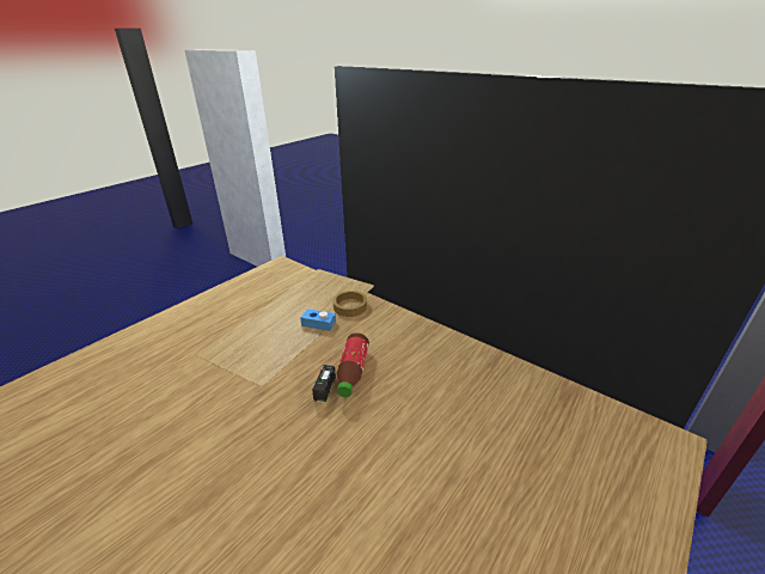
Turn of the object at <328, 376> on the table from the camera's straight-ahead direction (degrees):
11
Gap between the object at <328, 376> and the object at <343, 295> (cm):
22
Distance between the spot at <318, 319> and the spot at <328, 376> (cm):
21
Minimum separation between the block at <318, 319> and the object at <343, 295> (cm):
3
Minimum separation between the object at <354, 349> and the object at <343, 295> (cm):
13
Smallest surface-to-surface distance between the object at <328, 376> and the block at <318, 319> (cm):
16
